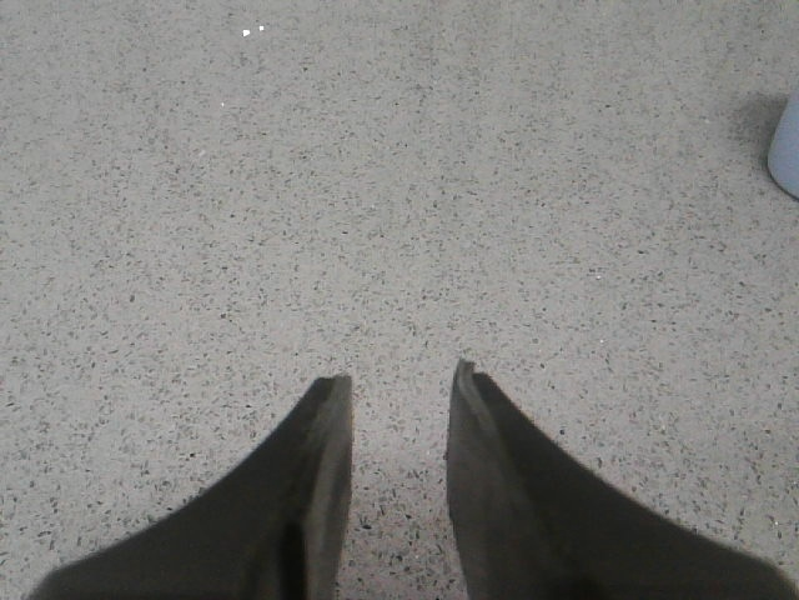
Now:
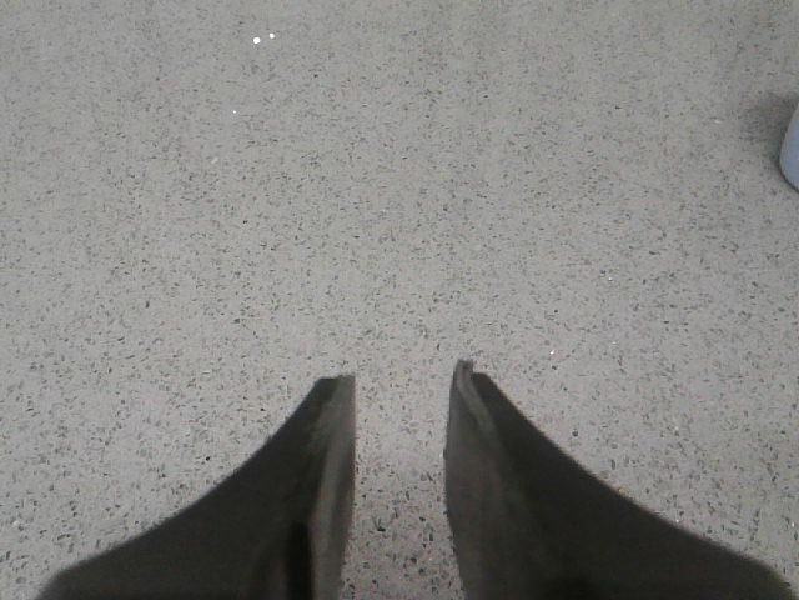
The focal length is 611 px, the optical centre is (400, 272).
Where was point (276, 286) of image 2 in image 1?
[263, 282]
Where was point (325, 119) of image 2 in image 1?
[314, 113]
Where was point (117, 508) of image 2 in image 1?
[99, 504]
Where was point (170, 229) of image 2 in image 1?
[156, 222]
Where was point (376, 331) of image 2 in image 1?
[364, 328]
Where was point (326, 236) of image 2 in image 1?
[314, 232]
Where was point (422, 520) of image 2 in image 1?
[408, 518]
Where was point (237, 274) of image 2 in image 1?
[224, 268]
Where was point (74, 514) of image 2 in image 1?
[55, 510]
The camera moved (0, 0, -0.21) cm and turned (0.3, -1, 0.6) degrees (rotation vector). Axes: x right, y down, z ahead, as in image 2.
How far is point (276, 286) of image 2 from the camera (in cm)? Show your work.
In image 1: (263, 282)
Lens distortion: small
Corrected for the turn = (263, 282) rotated by (-0.3, 1, -0.6) degrees = (274, 287)
Parallax in x = 274 - 276 = -2 px, too small to triangulate
Depth ≈ 32.5 cm
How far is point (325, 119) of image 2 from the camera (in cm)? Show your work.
In image 1: (314, 113)
Lens distortion: small
Corrected for the turn = (314, 113) rotated by (-0.3, 1, -0.6) degrees = (323, 118)
Parallax in x = 323 - 325 = -2 px, too small to triangulate
Depth ≈ 39.9 cm
